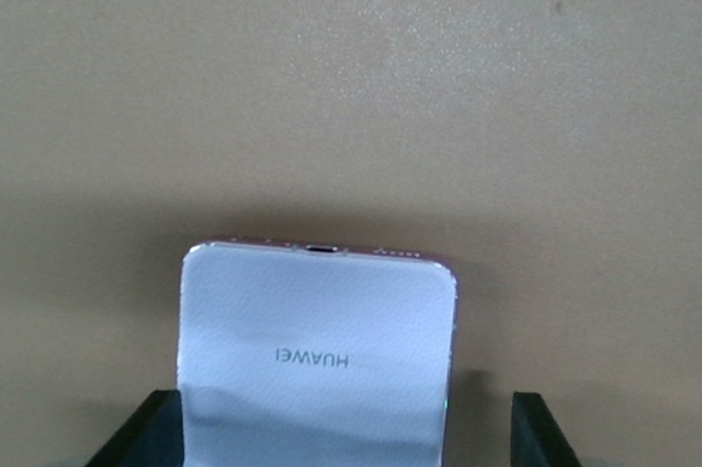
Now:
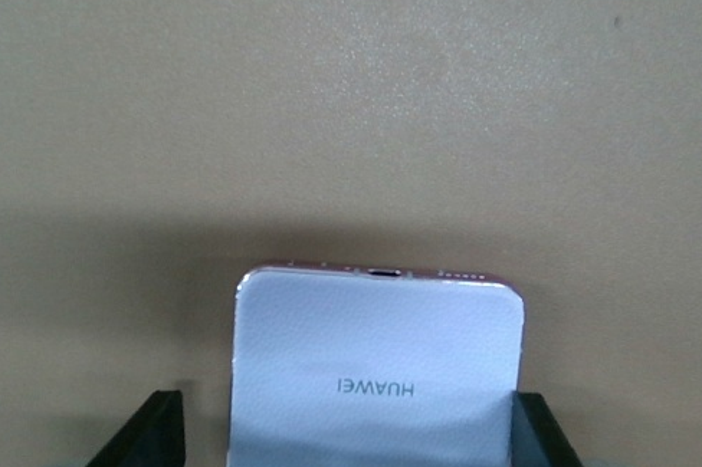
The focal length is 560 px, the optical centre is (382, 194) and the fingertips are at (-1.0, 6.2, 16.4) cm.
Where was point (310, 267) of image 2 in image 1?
[251, 243]
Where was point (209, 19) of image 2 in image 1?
[160, 4]
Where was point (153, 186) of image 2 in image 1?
[109, 165]
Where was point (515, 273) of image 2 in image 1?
[457, 252]
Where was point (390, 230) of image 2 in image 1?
[337, 209]
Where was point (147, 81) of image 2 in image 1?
[101, 63]
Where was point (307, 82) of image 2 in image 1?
[255, 65]
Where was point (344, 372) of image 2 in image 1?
[282, 342]
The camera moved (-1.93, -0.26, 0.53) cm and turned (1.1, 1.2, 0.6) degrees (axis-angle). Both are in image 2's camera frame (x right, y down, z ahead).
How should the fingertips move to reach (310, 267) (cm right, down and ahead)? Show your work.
Match in image 1: (251, 243)
Lens distortion: small
Corrected for the turn = (251, 243) rotated by (-1.1, -1.2, -0.6) degrees = (239, 256)
Disparity in x = 239 − 310 = -71 px
Pixels from centre = 239 − 382 = -143 px
Depth = (focal length × move right − pixels from centre × move ahead) ÷ disparity = (560 × (-1.93) − (-143) × 0.53) ÷ (-71) = (-1080.8 − (-75.79)) ÷ (-71) = -1005.01 ÷ (-71) = 14.2 cm
Right of the camera = (x − centre x) × depth ÷ focal length = (310 − 382) × 14.2 ÷ 560 = -1.8 cm
Down from the camera = (y − centre y) × depth ÷ focal length = (267 − 194) × 14.2 ÷ 560 = 1.9 cm
From the fingertips = (right, down, depth) − fingertips = (-1.8, 1.9, 14.2) − (-1.0, 6.2, 16.4) = (-0.8, -4.3, -2.2) cm
If I closed now, would that point be between the fingertips? no
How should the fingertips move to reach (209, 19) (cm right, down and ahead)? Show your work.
Match in image 1: (160, 4)
Lens distortion: small
Corrected for the turn = (160, 4) rotated by (-1.1, -1.2, -0.6) degrees = (146, 17)
Disparity in x = 146 − 209 = -63 px
Pixels from centre = 146 − 382 = -236 px
Depth = (focal length × move right − pixels from centre × move ahead) ÷ disparity = (560 × (-1.93) − (-236) × 0.53) ÷ (-63) = (-1080.8 − (-125.08)) ÷ (-63) = -955.72 ÷ (-63) = 15.2 cm
Right of the camera = (x − centre x) × depth ÷ focal length = (209 − 382) × 15.2 ÷ 560 = -4.7 cm
Down from the camera = (y − centre y) × depth ÷ focal length = (19 − 194) × 15.2 ÷ 560 = -4.8 cm
From the fingertips = (right, down, depth) − fingertips = (-4.7, -4.8, 15.2) − (-1.0, 6.2, 16.4) = (-3.7, -11.0, -1.2) cm
If I closed now, would that point be between the fingertips? no
